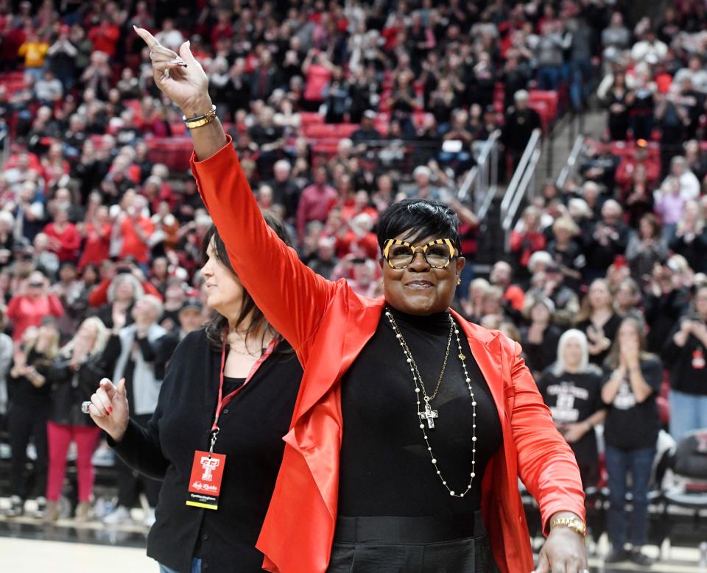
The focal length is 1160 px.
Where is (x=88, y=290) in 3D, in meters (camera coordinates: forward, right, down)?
(11.18, -2.57, 0.04)

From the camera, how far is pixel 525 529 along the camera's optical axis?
2758 millimetres

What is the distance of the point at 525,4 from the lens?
16.6 meters

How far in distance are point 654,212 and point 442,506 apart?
9.44m

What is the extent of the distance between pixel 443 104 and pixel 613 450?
7561 mm

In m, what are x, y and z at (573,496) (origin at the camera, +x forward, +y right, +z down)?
(2.52, 0.48, 0.46)

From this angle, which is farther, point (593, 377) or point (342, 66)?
point (342, 66)

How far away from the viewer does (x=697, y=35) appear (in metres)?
15.0

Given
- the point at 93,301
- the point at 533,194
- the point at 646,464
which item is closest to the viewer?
the point at 646,464

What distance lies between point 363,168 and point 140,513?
213 inches

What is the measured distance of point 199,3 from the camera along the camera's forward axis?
64.1 feet

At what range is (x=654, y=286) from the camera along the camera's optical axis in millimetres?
9758

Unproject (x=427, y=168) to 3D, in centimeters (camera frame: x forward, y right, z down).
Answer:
(1195, 76, -122)

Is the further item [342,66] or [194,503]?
[342,66]

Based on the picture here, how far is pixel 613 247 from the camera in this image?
417 inches

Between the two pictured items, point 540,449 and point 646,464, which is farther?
point 646,464

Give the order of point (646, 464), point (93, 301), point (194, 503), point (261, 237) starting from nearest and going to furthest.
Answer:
point (261, 237) → point (194, 503) → point (646, 464) → point (93, 301)

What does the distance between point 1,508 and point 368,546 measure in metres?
7.34

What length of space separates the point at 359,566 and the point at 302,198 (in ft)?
33.4

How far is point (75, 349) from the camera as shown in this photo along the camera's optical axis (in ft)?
29.0

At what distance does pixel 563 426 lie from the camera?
308 inches

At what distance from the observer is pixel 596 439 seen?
26.1ft

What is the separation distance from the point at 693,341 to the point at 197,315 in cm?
365
